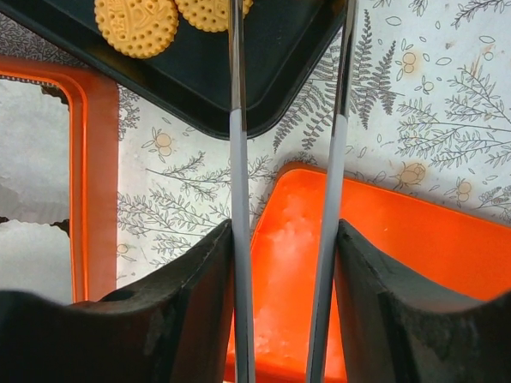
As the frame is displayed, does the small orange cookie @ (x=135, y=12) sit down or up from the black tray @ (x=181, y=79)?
Up
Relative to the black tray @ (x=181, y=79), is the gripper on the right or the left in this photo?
Right
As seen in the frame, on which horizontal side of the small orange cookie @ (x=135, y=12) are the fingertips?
Right
